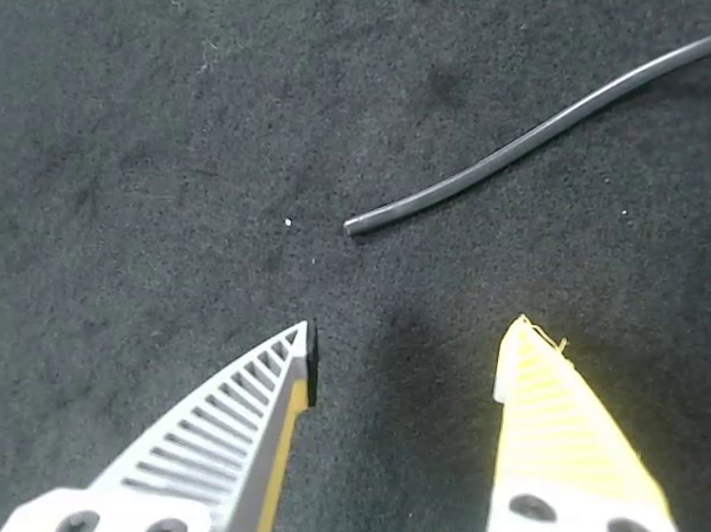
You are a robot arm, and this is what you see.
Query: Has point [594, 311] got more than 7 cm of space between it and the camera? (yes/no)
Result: yes
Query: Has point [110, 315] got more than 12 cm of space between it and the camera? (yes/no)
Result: yes
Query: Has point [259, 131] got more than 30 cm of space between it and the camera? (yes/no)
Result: no
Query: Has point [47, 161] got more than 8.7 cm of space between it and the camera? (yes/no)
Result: yes
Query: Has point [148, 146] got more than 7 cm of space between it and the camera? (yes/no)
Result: yes
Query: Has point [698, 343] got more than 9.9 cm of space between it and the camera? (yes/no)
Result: yes
